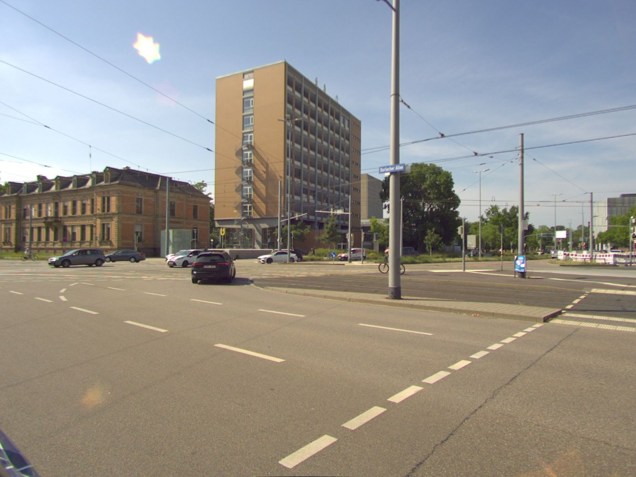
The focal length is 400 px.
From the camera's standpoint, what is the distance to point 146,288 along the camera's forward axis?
53.8 ft

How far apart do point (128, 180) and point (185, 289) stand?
54.4 metres

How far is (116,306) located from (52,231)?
234 feet

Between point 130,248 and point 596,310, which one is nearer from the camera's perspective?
point 596,310

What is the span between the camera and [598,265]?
130 ft

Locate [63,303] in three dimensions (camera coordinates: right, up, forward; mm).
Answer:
(-6971, -1730, 10657)

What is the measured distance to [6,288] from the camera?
15.4 meters

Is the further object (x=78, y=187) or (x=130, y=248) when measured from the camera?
(x=78, y=187)

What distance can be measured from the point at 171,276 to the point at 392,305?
56.3 ft

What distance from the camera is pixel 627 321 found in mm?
8978

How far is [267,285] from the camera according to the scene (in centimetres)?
1829

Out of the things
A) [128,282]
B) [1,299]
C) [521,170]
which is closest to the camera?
[1,299]

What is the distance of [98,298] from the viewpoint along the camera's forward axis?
1225 centimetres

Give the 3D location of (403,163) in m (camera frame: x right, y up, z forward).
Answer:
(2.43, 2.10, 11.43)

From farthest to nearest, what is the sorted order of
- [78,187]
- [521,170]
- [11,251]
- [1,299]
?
[11,251]
[78,187]
[521,170]
[1,299]

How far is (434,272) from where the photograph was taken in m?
27.8

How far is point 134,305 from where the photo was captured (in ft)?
34.3

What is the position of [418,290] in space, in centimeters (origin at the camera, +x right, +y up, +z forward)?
(405, -205, 1620)

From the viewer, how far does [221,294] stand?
13728 mm

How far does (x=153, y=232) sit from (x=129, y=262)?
834 inches

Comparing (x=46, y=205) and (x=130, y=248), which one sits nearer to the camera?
(x=130, y=248)

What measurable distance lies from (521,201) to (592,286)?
616 cm

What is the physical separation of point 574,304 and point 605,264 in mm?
34247
